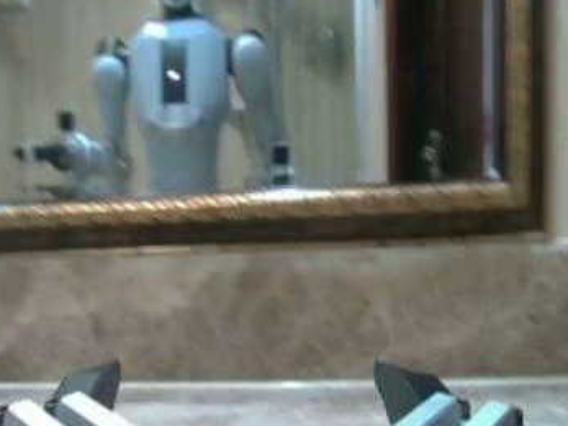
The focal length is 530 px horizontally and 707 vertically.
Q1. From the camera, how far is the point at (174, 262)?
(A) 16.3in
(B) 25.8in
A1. (B) 25.8in

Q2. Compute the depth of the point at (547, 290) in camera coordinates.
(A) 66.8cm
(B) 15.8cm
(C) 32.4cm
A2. (A) 66.8cm

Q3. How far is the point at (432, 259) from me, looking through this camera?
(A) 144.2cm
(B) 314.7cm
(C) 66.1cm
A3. (C) 66.1cm

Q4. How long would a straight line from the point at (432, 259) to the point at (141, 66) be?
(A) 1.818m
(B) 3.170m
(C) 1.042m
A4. (C) 1.042m

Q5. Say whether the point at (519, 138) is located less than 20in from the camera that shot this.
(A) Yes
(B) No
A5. (B) No

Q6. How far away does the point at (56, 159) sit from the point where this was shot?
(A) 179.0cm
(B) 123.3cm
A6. (B) 123.3cm

